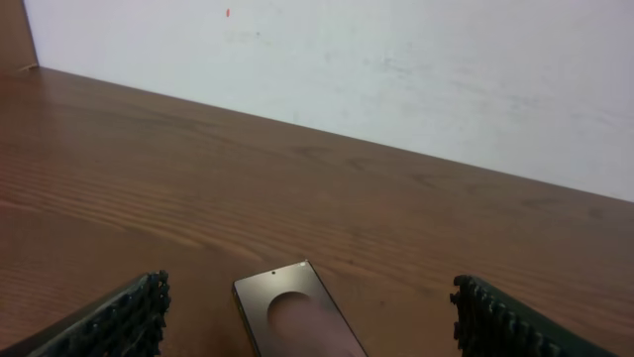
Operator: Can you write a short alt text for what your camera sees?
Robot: A flat, silvery rectangular object lies on a brown wood-grain surface between two dark gripper fingers, with a pale wall behind.
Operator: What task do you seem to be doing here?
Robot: Possibly reaching for a flat object
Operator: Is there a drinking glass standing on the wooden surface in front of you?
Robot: No, there is no drinking glass on the wooden surface.
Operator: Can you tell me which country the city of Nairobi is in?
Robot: Nairobi is in Kenya.
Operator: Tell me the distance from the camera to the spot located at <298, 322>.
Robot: 262 mm
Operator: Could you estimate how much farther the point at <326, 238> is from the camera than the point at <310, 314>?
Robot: 97 mm
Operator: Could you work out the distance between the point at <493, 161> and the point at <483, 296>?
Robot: 632 mm
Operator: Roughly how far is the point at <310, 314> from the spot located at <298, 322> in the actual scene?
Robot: 12 mm
